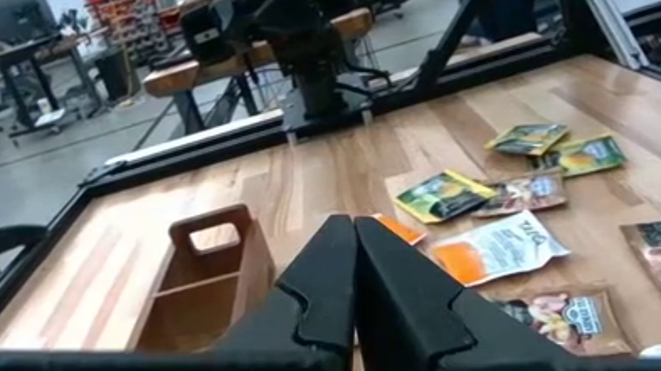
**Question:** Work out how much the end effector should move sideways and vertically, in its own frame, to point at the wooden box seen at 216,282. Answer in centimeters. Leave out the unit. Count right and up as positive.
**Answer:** (-7.7, -16.0)

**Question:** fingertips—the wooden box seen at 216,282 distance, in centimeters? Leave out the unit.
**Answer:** 28.9

